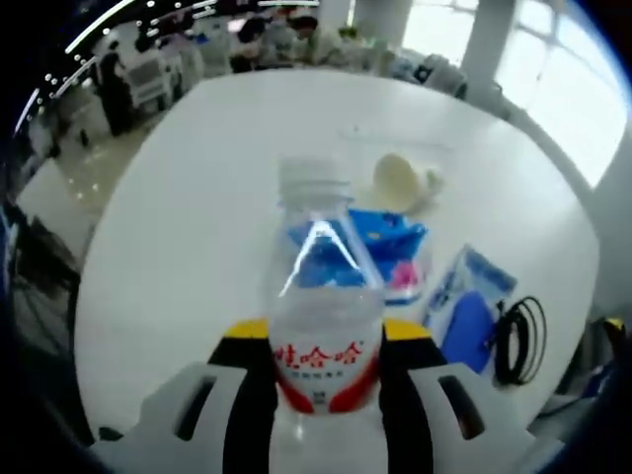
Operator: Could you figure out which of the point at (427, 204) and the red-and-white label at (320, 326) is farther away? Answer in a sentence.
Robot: Of the point at (427, 204) and the red-and-white label at (320, 326), the more distant from the viewpoint is the point at (427, 204).
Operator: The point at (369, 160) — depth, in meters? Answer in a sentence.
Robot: Looking through the camera, the point at (369, 160) is about 0.323m away.
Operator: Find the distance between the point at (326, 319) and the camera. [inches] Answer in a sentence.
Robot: The camera sees the point at (326, 319) at a depth of 2.8in.
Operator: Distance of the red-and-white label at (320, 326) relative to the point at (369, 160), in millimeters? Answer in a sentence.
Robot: A straight line from the point at (369, 160) to the red-and-white label at (320, 326) would be 303mm long.
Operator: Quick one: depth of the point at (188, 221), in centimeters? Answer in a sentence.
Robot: From where the picture was taken, the point at (188, 221) is about 22.0cm away.
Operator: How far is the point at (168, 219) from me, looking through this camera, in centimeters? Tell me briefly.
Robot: The point at (168, 219) appears at a camera distance of 21.8cm.
